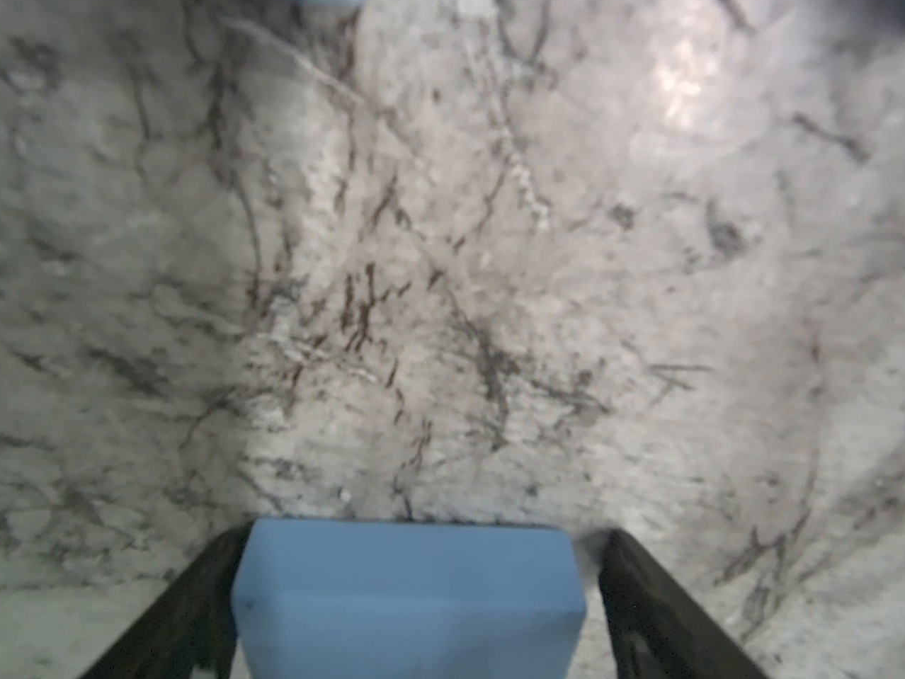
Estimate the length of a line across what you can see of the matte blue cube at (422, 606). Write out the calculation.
True size ≈ 5.9 cm
Edges: (233, 611), (584, 603)
Apparent size = √((584 - 233)² + (611 - 603)²) = 351 px
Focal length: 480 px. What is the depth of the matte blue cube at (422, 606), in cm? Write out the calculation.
Distance from the camera = focal length · true size / apparent size = 480 · 5.9 / 351 = 8.1 cm
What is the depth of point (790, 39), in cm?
5.4
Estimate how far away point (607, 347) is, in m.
0.07
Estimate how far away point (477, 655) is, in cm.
8.3
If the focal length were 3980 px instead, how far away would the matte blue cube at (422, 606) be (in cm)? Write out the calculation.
Distance from the camera = focal length · true size / apparent size = 3980 · 5.9 / 351 = 66.9 cm
